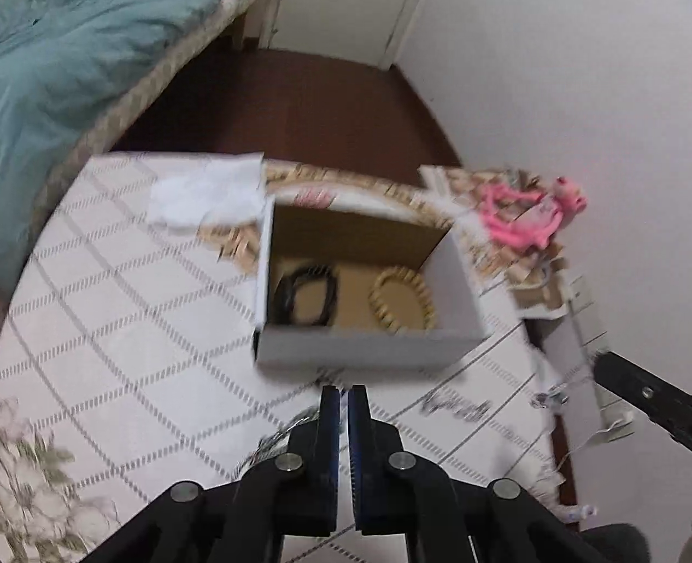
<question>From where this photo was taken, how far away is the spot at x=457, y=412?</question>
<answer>Depth: 28 cm.</answer>
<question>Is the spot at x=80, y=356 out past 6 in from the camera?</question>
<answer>yes</answer>
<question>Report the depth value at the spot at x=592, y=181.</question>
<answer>Around 71 cm.</answer>
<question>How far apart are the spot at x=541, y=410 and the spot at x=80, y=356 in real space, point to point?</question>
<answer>I'd say 46 cm.</answer>
